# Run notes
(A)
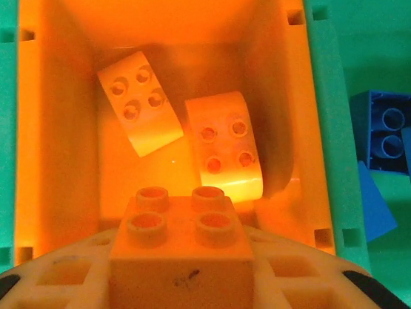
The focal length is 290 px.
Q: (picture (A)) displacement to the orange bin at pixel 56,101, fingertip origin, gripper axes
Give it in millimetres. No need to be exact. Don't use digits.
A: Fifty-five millimetres left, twenty-nine millimetres up, fifty-four millimetres forward
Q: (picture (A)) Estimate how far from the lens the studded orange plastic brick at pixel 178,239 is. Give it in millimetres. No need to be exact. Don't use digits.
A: Sixty-nine millimetres
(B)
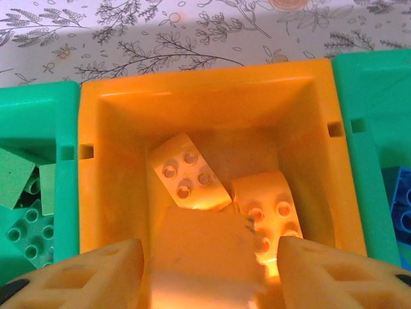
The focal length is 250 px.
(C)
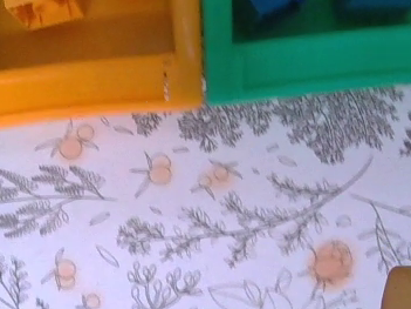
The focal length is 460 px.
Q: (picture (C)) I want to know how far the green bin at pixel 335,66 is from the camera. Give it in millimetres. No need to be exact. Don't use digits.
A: One hundred ninety-four millimetres
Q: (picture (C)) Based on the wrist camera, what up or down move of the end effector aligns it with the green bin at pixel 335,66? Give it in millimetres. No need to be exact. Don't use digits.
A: Ten millimetres up
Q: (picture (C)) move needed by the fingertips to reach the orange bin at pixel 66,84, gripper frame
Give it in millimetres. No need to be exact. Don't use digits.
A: Thirty-seven millimetres left, two millimetres up, one hundred sixteen millimetres forward
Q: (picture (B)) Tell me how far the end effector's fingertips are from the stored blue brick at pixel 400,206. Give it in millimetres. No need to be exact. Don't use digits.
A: One hundred forty millimetres
